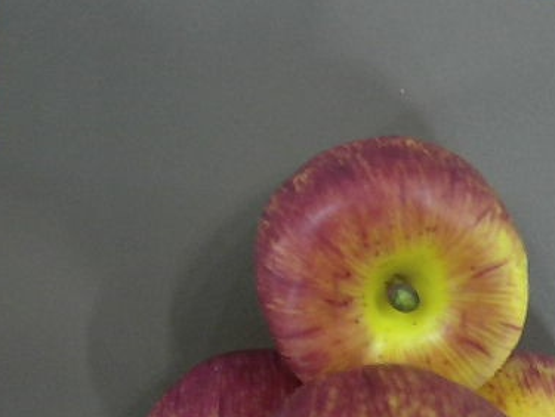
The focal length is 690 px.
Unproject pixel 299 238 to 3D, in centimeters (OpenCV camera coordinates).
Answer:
(0.5, 0.7, 15.9)

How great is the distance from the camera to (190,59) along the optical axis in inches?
8.37

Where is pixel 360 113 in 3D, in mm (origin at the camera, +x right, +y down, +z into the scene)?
(26, -30, 212)

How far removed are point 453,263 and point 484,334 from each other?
0.060 ft

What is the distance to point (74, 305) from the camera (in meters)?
0.23

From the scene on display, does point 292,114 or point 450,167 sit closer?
point 450,167

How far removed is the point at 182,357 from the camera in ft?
0.75

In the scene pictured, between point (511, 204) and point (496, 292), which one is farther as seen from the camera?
point (511, 204)

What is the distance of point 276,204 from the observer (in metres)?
0.17

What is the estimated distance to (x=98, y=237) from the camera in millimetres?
224

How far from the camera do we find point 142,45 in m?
0.21

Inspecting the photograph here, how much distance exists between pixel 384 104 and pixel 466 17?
0.04 meters

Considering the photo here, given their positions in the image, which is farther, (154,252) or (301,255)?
(154,252)

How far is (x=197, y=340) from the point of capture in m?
0.23

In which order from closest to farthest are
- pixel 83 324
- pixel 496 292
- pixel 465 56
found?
pixel 496 292
pixel 465 56
pixel 83 324

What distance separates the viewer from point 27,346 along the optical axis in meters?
0.23

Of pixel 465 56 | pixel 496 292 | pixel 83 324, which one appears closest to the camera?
pixel 496 292

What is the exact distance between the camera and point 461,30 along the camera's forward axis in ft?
0.68

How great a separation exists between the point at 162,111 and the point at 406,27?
7.9cm

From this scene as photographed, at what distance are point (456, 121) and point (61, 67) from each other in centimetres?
12.2

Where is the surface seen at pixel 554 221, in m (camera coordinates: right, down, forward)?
(0.088, 0.004, 0.214)

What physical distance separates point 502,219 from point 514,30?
0.07 m
